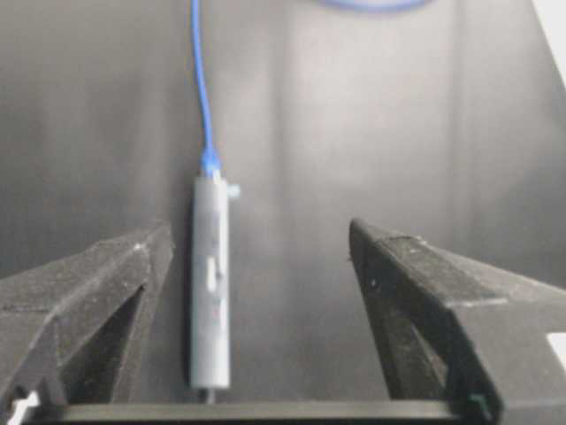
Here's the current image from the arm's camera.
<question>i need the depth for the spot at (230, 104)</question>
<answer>370 mm</answer>
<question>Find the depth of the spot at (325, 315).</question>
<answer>349 mm</answer>
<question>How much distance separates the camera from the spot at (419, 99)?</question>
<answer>395 mm</answer>
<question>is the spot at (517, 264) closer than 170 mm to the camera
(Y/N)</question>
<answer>N</answer>
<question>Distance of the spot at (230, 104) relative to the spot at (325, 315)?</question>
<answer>150 mm</answer>
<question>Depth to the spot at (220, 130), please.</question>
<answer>366 mm</answer>
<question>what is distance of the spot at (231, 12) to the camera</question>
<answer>383 mm</answer>
